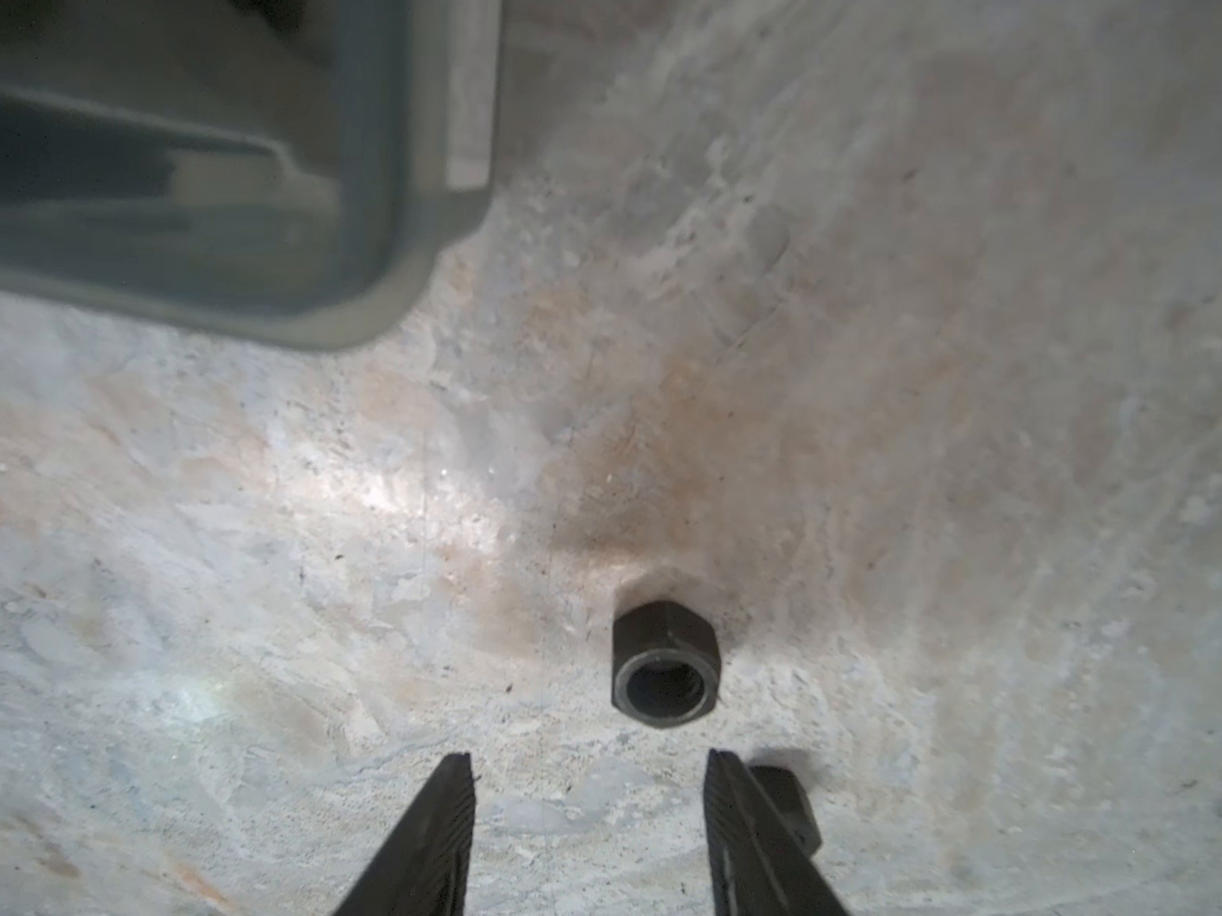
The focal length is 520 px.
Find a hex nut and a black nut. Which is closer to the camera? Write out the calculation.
Hex nut: at (777, 774), depth ≈ 12.4 cm
Black nut: at (668, 660), depth ≈ 10.0 cm
Depths: 10.0 < 12.4
Closer: black nut
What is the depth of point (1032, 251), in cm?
7.6
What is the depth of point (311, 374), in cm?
8.9
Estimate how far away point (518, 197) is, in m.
0.076
